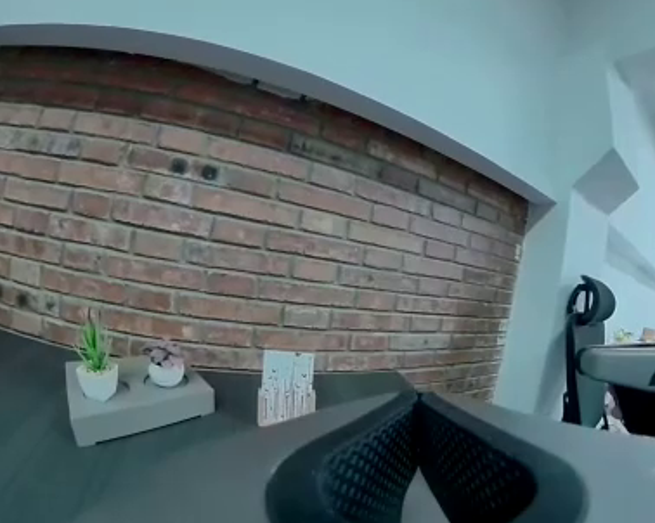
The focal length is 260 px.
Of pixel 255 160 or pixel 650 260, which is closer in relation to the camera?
pixel 255 160

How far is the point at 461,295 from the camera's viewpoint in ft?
2.521

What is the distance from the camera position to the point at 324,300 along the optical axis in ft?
2.184

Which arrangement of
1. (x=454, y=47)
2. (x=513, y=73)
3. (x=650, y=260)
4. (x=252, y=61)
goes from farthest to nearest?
(x=650, y=260)
(x=513, y=73)
(x=454, y=47)
(x=252, y=61)

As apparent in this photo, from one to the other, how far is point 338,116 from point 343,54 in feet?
0.532

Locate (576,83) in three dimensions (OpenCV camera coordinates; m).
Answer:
(0.887, -0.738, 0.599)

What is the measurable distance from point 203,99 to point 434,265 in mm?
737

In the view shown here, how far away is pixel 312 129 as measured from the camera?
0.626 meters

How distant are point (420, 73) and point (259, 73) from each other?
367 millimetres

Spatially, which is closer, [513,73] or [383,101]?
[383,101]

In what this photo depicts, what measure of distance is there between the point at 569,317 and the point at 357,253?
64.7 centimetres

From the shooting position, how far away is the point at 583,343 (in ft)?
1.757

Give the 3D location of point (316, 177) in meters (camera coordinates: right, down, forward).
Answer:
(-0.032, -0.202, 0.640)

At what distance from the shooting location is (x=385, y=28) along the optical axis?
50.5 cm

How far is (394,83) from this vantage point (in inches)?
20.58

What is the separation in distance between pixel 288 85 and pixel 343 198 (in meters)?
0.290

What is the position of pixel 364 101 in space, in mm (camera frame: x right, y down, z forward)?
(63, -354, 533)

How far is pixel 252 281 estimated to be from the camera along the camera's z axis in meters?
0.625

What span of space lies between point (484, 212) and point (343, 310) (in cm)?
57.2

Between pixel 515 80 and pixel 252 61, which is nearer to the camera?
pixel 252 61

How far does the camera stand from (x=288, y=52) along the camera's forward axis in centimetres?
47.0

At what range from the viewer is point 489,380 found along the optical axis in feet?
2.732

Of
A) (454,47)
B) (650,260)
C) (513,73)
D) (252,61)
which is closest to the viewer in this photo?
(252,61)
